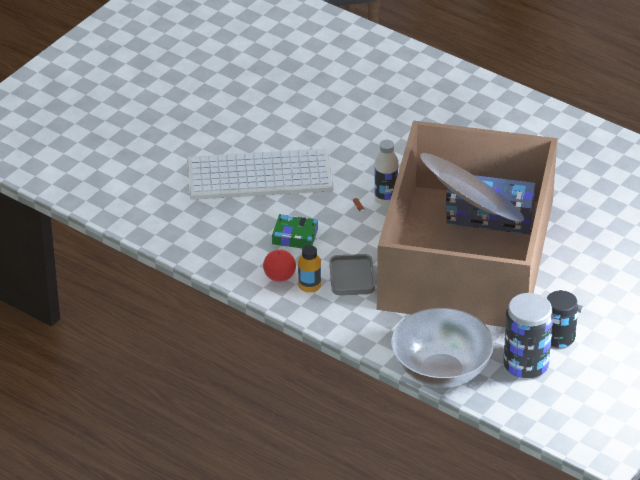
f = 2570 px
[request] Can you estimate how far the jar at pixel (528, 335) is from point (39, 203)?
[reply] ~1.13 m
[request] More than 2.2 m between the camera and the plate at pixel (471, 188)?
[reply] Yes
[request] Estimate how far from the lens point (551, 65) is.
[reply] ~7.26 m
